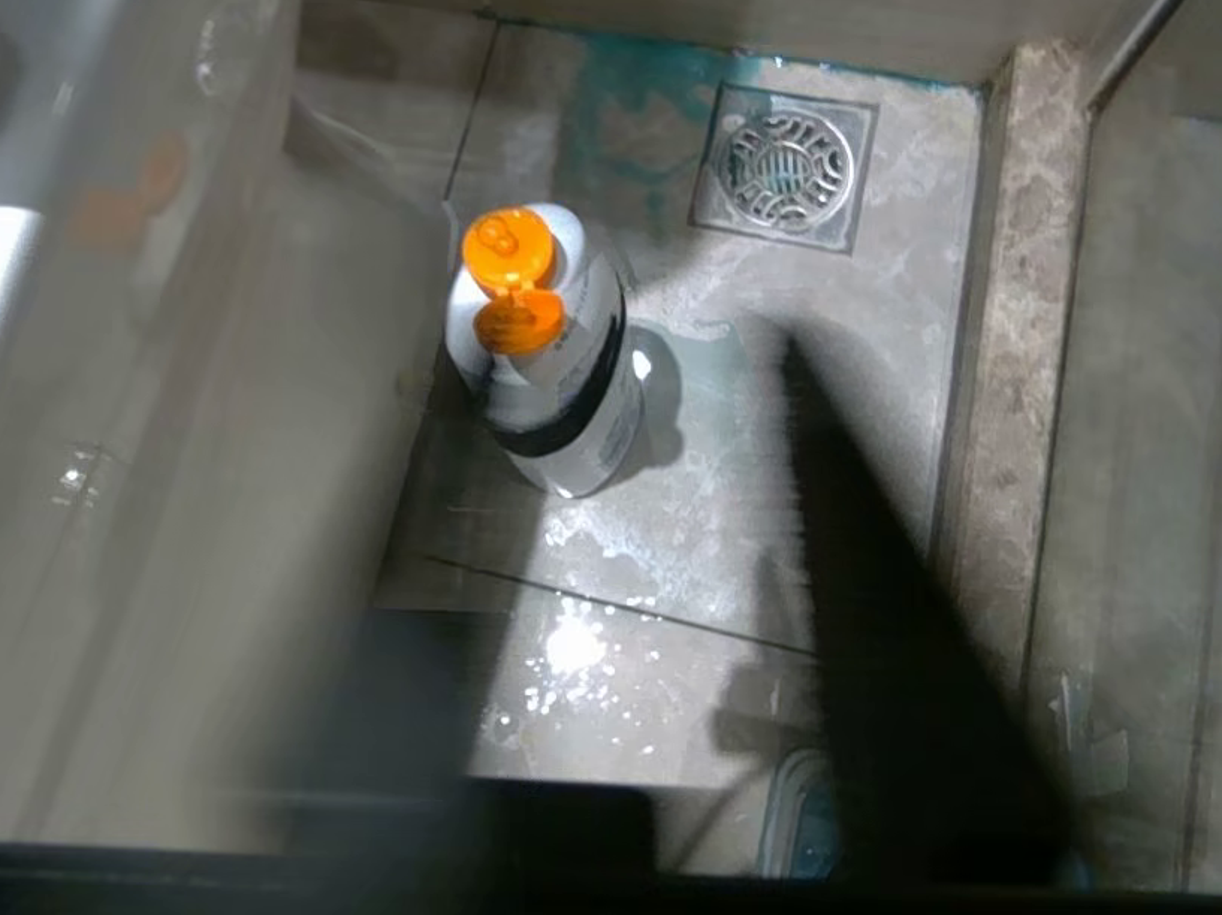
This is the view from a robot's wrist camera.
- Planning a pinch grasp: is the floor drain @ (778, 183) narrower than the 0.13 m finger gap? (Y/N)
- Y
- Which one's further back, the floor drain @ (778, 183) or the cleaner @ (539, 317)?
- The more distant is the floor drain.
